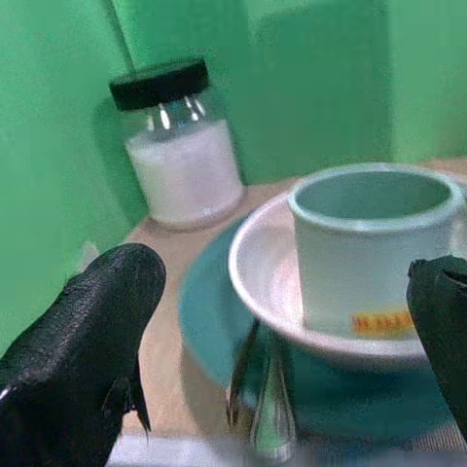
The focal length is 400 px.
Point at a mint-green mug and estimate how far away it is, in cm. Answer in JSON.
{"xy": [357, 289], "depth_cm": 18.7}
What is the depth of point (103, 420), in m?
0.070
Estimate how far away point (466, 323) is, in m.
0.076
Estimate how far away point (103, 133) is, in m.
0.393
